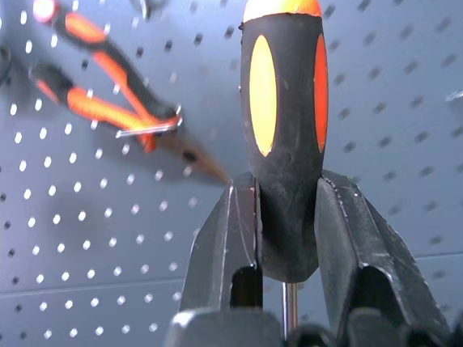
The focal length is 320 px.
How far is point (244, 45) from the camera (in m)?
0.09
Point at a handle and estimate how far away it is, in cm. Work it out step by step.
Pixel: (283, 44)
Endpoints: (245, 131), (326, 131)
Apparent size = 326 - 245 = 81 px
True size ≈ 2.2 cm
Depth = focal length · true size / apparent size = 320 · 2.2 / 81 = 8.7 cm
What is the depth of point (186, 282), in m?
0.06
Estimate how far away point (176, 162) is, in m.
0.24
